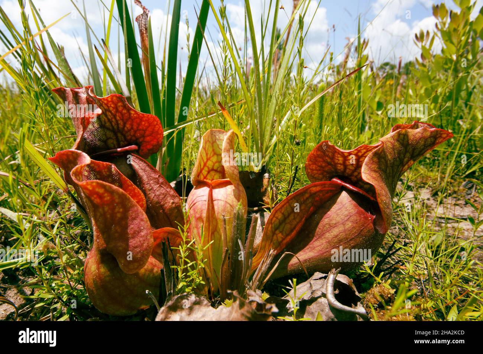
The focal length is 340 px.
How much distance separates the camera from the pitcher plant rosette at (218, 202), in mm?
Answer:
approximately 212 mm
